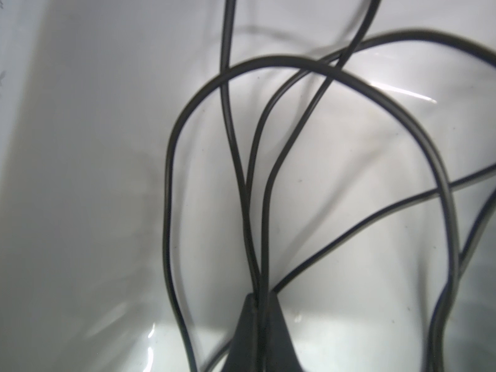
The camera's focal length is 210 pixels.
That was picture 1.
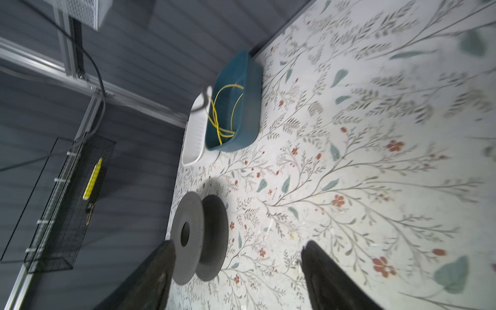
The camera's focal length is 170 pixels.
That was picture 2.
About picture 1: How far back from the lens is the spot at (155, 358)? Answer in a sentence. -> The distance from the camera to the spot at (155, 358) comes out to 104 mm.
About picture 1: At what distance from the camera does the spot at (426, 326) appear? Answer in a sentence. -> The spot at (426, 326) appears at a camera distance of 89 mm.
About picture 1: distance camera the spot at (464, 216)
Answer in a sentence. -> The distance from the camera to the spot at (464, 216) comes out to 84 mm.
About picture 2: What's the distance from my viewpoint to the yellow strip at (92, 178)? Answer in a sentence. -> Along the camera's viewing axis, the yellow strip at (92, 178) is 538 mm out.
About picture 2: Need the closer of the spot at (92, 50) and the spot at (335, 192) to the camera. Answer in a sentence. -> Checking the spot at (92, 50) against the spot at (335, 192), the one with less depth is the spot at (335, 192).
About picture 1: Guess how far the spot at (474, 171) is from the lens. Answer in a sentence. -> Relative to the camera, the spot at (474, 171) sits at a depth of 83 mm.
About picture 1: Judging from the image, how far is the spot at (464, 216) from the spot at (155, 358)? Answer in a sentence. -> The distance separating the spot at (464, 216) and the spot at (155, 358) is roughly 155 mm.
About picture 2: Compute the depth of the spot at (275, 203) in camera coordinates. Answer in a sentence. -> The z-distance from the camera to the spot at (275, 203) is 321 mm.
